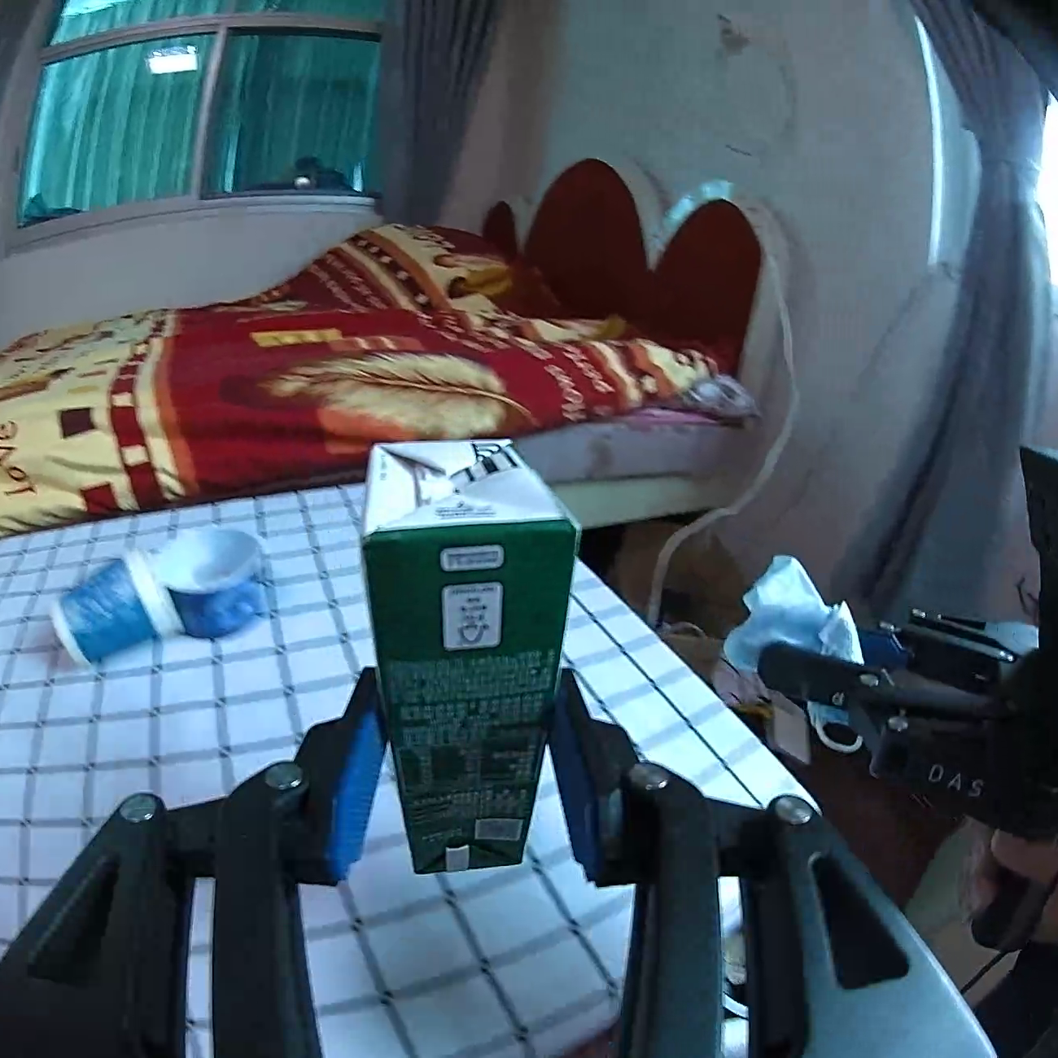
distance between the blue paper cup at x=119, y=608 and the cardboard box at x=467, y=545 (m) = 0.29
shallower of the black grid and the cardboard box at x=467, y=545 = cardboard box
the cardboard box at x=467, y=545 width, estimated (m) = 0.04
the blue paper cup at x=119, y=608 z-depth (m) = 0.27
